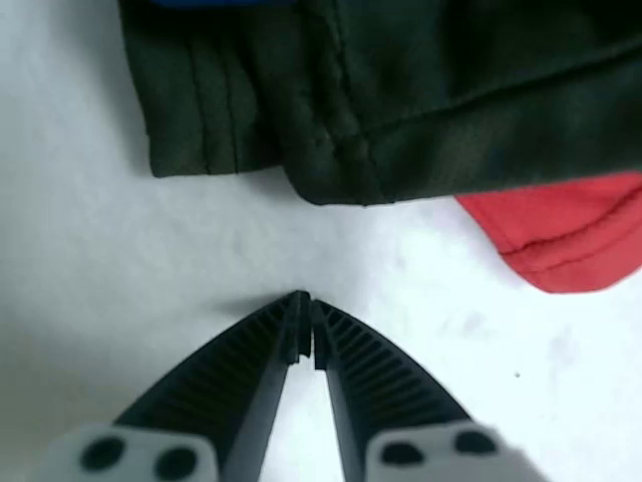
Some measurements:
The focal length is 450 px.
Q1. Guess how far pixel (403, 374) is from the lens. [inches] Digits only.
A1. 3.9

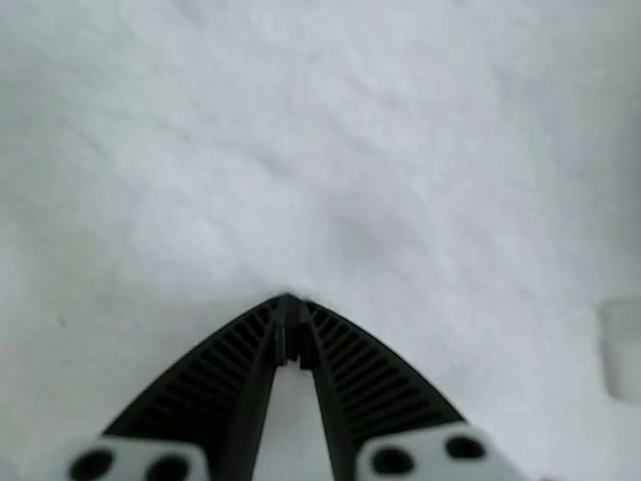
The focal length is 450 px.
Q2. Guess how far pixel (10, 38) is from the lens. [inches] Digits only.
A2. 4.5

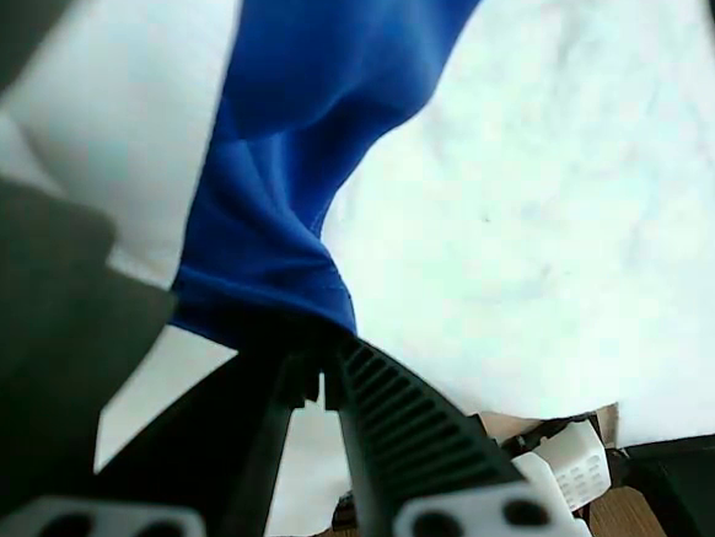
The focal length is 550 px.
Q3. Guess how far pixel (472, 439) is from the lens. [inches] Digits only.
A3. 3.8

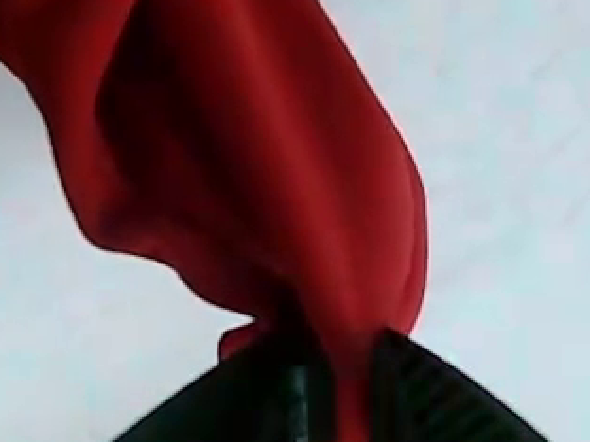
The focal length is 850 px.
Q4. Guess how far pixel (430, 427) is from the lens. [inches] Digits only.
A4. 4.4

